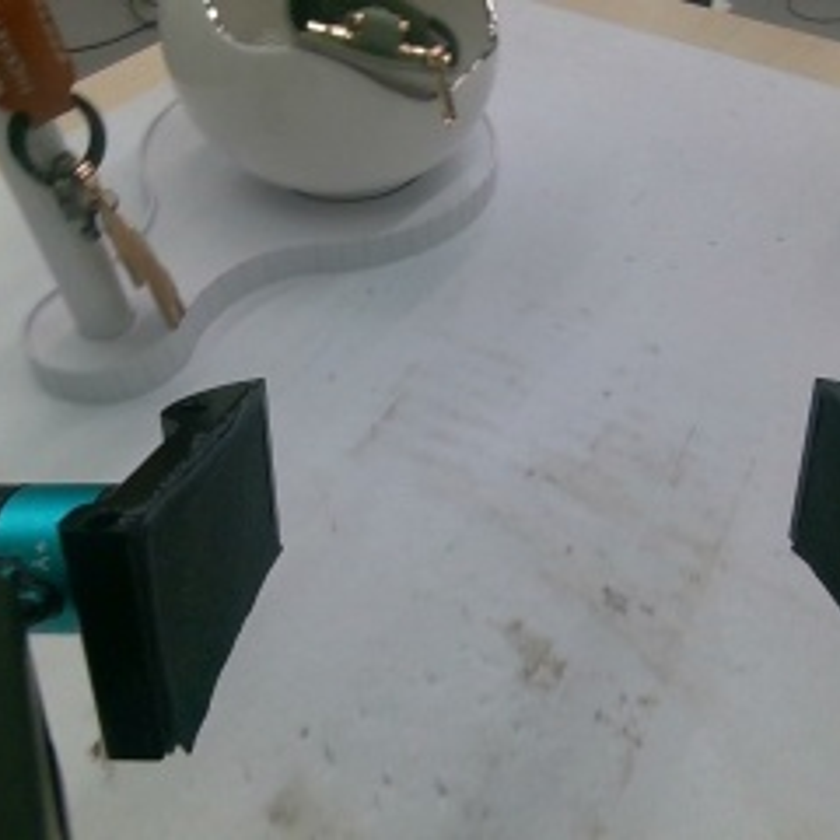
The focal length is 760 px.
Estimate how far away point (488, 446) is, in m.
0.27
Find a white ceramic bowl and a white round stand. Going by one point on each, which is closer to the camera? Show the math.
White ceramic bowl: pixel (337, 134), depth ≈ 27.8 cm
White round stand: pixel (281, 236), depth ≈ 31.4 cm
Compare the depths: 27.8 < 31.4
Closer to the camera: white ceramic bowl
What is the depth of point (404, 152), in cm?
29.5
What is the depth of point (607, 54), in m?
0.47
